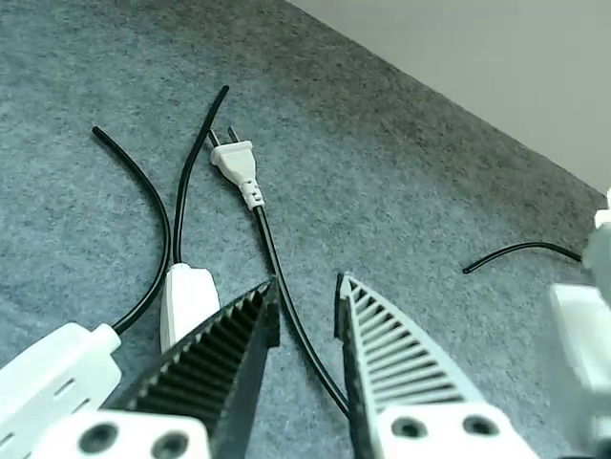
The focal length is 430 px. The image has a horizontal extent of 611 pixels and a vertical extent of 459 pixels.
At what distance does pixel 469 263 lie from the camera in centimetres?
27.9

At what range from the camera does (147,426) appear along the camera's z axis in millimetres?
73

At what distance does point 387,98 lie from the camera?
330 millimetres

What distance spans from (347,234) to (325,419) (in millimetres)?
102

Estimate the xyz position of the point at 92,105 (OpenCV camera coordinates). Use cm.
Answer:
(-11.5, -6.6, 23.3)

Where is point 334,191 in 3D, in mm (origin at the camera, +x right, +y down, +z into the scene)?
(18, -23, 266)

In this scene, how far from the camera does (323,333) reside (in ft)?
0.713

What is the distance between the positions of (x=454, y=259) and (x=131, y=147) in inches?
7.99

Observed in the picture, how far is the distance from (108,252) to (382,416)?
16.1 cm

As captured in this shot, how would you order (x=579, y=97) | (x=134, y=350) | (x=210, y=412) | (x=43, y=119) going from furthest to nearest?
(x=579, y=97), (x=43, y=119), (x=134, y=350), (x=210, y=412)

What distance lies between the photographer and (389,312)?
0.367ft

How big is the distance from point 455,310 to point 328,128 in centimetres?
14.2

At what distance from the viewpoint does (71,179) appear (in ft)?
0.685

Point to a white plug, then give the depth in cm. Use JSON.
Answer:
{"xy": [235, 160], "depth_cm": 23.7}

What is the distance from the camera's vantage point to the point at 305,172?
0.870 feet

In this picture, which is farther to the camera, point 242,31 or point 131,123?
point 242,31

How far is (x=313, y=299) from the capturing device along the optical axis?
22.5 centimetres

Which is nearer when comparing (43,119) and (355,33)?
(43,119)

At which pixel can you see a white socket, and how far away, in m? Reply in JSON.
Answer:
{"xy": [187, 298], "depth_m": 0.173}
